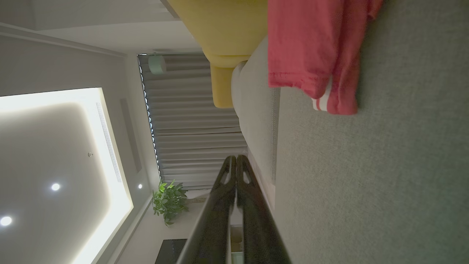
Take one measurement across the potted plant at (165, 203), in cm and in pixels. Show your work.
Actual span ≈ 61.0 cm
Endpoints: (153, 204), (185, 202)
Span in the image = sqrt((185 - 153)^2 + (204 - 202)^2) = 32 px
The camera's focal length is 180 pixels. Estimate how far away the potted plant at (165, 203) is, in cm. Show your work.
Depth = focal length * actual span / span in the image = 180 * 61.0 / 32 = 343.1 cm
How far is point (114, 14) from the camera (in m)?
1.47
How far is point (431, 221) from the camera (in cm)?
9.5
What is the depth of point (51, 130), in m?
1.91
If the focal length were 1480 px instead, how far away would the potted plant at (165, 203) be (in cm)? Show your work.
Depth = focal length * actual span / span in the image = 1480 * 61.0 / 32 = 2821.2 cm
